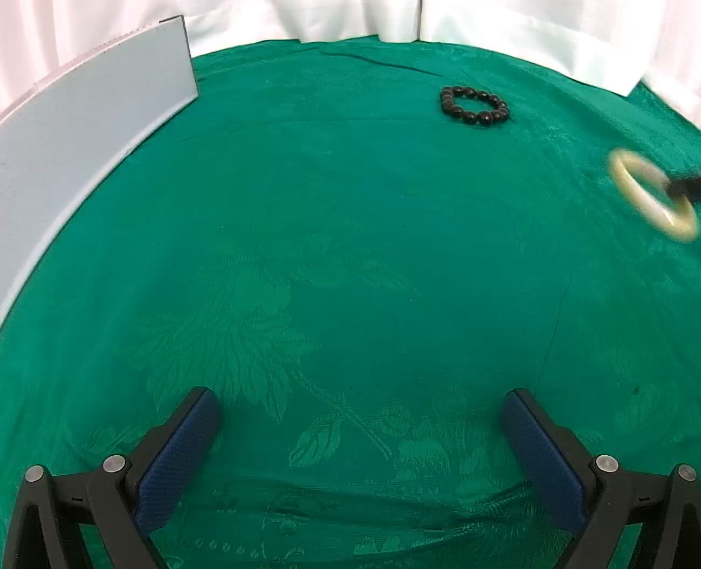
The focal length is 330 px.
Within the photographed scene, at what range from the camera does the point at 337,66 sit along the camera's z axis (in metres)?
0.325

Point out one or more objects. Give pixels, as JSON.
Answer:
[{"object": "pale grey flat panel", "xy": [54, 166]}]

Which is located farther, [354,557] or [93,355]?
[93,355]

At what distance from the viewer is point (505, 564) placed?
0.219ft

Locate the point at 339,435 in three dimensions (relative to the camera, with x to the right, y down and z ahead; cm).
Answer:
(-0.4, 4.8, 9.9)

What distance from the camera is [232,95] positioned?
286mm

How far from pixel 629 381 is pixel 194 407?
166 millimetres

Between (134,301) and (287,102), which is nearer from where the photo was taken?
(134,301)

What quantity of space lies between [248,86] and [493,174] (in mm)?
266

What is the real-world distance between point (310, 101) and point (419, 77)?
0.132 meters

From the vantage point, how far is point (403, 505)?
83 mm

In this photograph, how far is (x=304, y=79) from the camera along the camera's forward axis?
0.299 metres

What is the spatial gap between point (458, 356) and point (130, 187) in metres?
0.233

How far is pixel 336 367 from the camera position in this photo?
115mm

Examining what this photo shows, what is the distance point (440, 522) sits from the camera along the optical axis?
79mm

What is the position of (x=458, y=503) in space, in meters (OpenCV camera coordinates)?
(0.033, 0.066, 0.082)

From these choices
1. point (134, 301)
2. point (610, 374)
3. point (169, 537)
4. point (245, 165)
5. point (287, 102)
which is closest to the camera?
point (169, 537)

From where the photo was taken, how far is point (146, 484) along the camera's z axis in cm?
5.6
